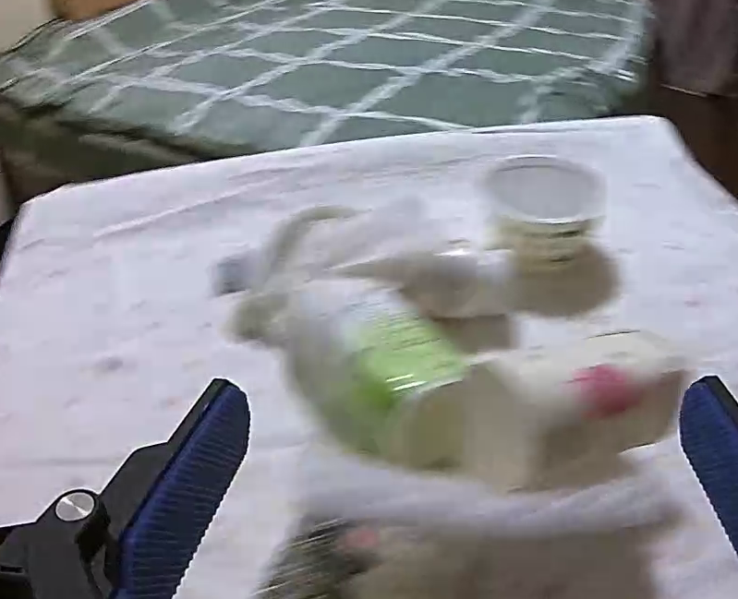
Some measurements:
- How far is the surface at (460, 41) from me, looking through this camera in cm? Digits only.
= 139.6
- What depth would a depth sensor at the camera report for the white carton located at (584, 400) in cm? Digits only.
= 20.6
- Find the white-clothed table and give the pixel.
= (94, 293)
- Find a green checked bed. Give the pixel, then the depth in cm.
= (324, 63), 133.0 cm
